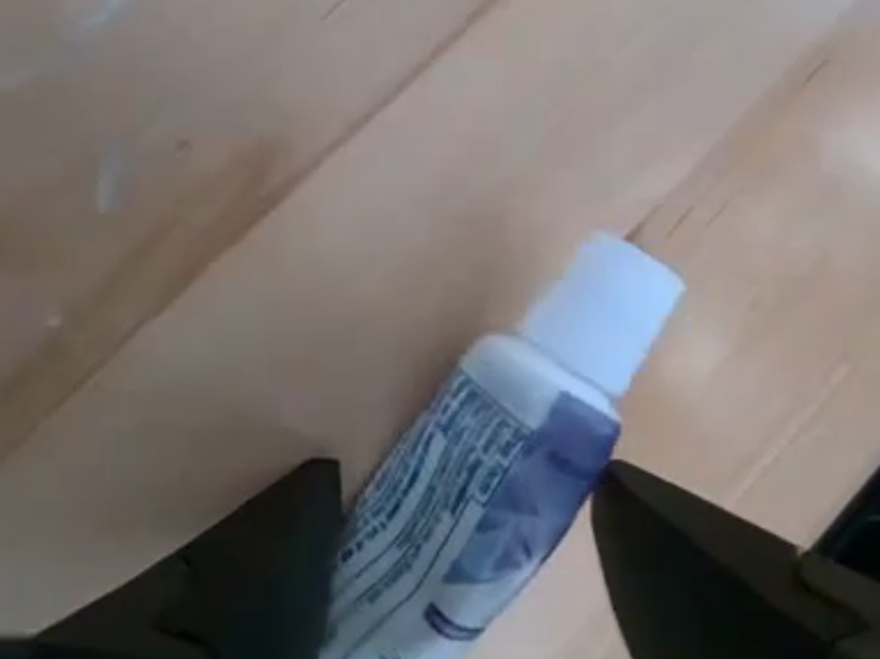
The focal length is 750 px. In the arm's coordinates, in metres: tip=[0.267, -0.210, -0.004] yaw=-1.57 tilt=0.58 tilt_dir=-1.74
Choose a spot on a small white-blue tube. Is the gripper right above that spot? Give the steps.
Small white-blue tube: at (497, 490)
Going straight down, the gripper lands at: (448, 483)
Error right in the image ≈ -0.009 m (as if seen from straight overhead; perspective puts the point's pixel right of the landing spot)
Error up in the image ≈ 0.014 m
Image right, in the arm's axes = (cos(yaw), sin(yaw)) = (cos(-1.57), sin(-1.57)) = (0.001, -1.000)
Image up, in the arm's axes = (-sin(yaw), cos(yaw)) = (1.000, 0.001)
Move = error right · image right + error up · image up = -0.009 · (0.001, -1.000) + 0.014 · (1.000, 0.001) = (0.014, 0.009) m
Target = tip + move = (0.267, -0.210) + (0.014, 0.009) = (0.281, -0.201) m
Distance to move = √(0.014² + 0.009²) = 0.017 m
Lined up (within 0.02 m)? 0.017 < 0.02, so yes
